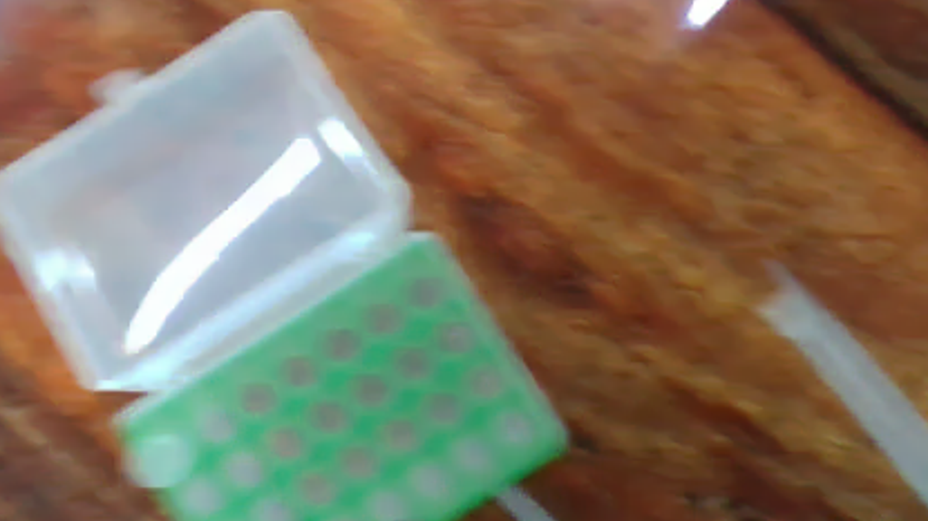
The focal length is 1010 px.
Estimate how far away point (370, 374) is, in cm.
33.1
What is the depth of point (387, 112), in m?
0.465
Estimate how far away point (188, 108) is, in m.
0.464
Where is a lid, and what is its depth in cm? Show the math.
Pixel: (211, 202)
Opposite edges: (38, 303), (348, 103)
Span in the image = √((348 - 38)² + (303 - 103)²) = 369 px
Actual span ≈ 16.9 cm
Distance from the camera = focal length × actual span / span in the image = 1010 × 16.9 / 369 = 46.3 cm
